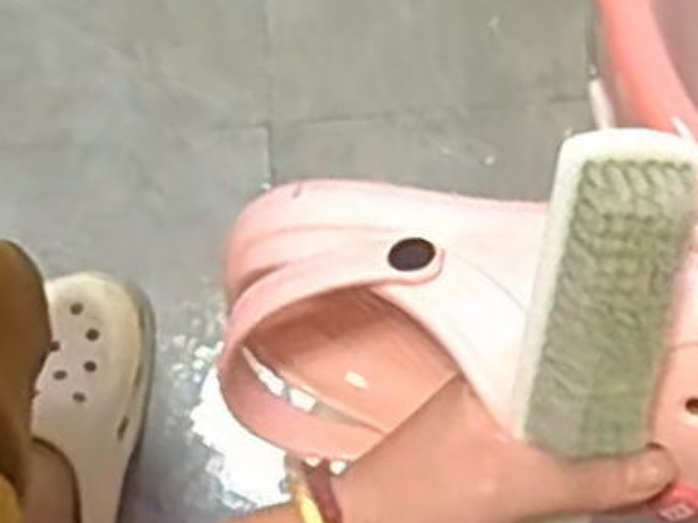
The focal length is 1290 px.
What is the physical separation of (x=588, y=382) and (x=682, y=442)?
0.06 metres

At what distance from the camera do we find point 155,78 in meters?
0.90

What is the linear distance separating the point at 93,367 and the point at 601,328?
0.51m

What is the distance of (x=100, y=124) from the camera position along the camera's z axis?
0.88 metres

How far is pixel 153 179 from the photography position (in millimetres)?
885

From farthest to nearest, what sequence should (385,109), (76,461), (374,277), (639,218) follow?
(385,109) → (76,461) → (374,277) → (639,218)

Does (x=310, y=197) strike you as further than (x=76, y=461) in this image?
No

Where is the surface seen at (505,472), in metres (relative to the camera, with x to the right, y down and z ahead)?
(0.047, 0.063, 0.381)

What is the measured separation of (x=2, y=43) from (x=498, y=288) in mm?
601

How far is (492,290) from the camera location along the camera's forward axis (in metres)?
0.42

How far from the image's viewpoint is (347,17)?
912 millimetres

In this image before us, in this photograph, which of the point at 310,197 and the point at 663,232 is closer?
the point at 663,232

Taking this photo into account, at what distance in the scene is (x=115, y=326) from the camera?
32.38 inches

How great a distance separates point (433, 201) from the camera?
44.4 cm

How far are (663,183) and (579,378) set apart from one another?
2.44 inches

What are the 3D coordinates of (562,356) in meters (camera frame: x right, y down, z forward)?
(0.062, 0.027, 0.370)

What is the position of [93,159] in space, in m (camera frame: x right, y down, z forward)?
(-0.172, -0.069, 0.883)

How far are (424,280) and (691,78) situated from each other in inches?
8.44

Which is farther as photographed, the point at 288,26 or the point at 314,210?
the point at 288,26

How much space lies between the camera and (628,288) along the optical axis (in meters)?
0.35

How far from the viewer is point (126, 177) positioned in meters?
0.88

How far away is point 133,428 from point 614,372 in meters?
0.51

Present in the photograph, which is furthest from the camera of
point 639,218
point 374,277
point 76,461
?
point 76,461
